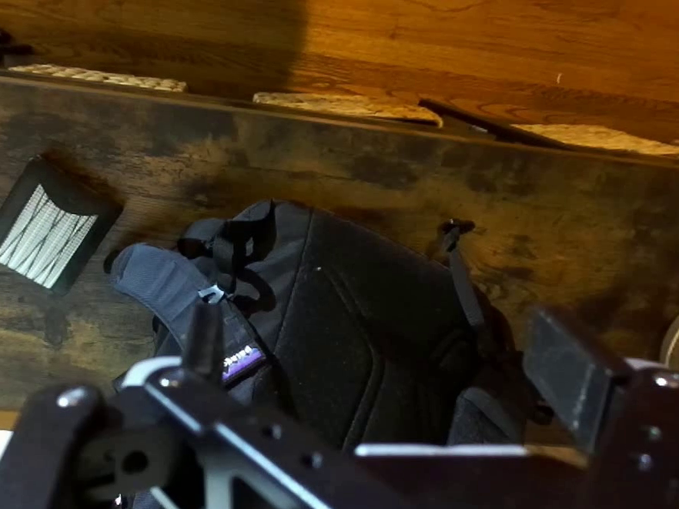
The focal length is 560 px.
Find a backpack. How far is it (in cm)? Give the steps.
Location: (366, 347)
Opposite edges: (131, 297), (512, 357)
Apparent size = √((512 − 131)² + (357 − 297)²) = 386 px
Physical size ≈ 33.9 cm
Distance = focal length × physical size ÷ apparent size = 560 × 33.9 ÷ 386 = 49.2 cm
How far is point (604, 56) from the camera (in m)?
1.296
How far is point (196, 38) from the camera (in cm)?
121.0
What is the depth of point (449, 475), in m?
0.091
